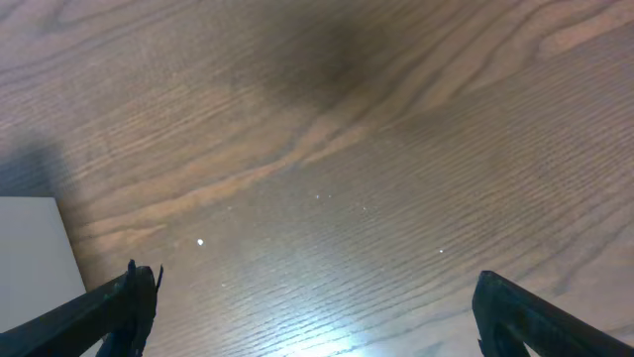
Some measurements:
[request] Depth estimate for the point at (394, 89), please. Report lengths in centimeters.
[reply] approximately 28.3 centimeters
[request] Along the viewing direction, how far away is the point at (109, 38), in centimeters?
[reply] approximately 32.3 centimeters
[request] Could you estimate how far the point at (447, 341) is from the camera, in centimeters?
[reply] approximately 26.2 centimeters
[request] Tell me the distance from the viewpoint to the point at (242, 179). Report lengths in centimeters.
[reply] approximately 29.4 centimeters
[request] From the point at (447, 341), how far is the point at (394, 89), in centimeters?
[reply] approximately 21.6 centimeters
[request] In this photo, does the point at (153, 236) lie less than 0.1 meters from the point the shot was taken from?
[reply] nope
